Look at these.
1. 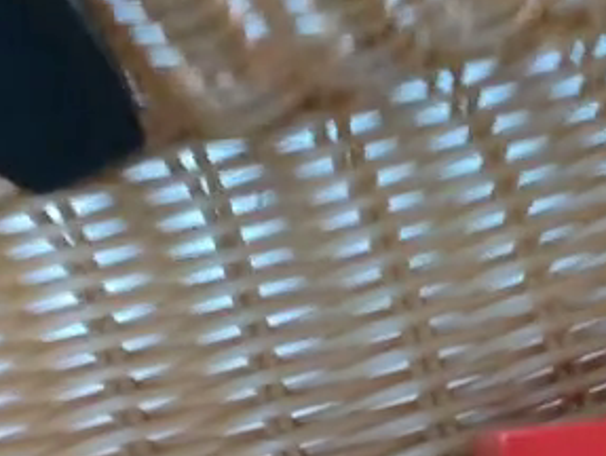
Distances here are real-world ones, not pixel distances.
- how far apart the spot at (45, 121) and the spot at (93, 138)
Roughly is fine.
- 1 cm.
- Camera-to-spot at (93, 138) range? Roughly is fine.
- 21 cm.
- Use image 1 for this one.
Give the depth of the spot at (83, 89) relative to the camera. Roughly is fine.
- 20 cm.
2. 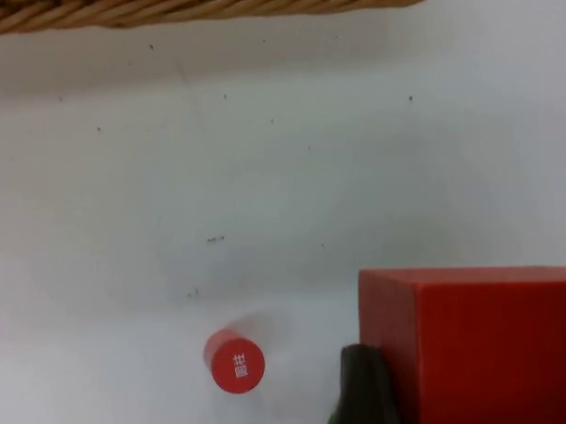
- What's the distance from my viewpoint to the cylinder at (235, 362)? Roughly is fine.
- 30 cm.
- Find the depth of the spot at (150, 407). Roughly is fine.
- 34 cm.
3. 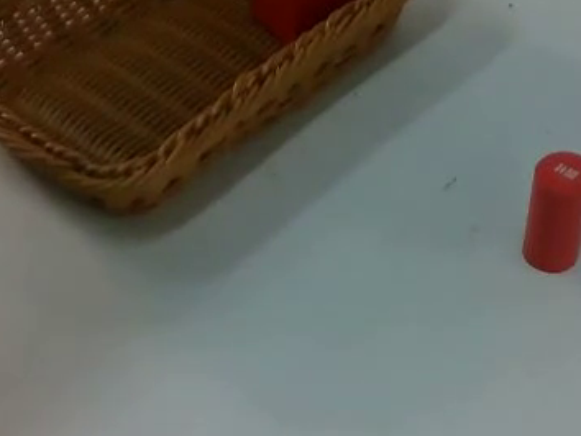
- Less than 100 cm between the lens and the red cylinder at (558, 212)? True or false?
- True.
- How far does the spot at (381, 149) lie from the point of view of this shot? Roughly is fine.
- 58 cm.
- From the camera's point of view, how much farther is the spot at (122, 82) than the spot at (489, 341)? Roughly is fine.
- 14 cm.
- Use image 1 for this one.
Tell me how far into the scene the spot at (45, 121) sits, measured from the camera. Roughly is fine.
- 20 cm.
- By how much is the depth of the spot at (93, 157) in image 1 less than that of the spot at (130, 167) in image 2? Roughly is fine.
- 15 cm.
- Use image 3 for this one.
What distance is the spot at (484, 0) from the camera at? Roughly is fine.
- 68 cm.
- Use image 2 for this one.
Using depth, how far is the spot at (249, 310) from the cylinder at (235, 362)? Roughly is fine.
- 7 cm.
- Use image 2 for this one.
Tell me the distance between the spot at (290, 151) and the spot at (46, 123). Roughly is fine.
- 15 cm.
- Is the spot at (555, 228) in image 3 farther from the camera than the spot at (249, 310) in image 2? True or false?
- True.
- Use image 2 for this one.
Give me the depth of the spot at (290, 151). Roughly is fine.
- 39 cm.
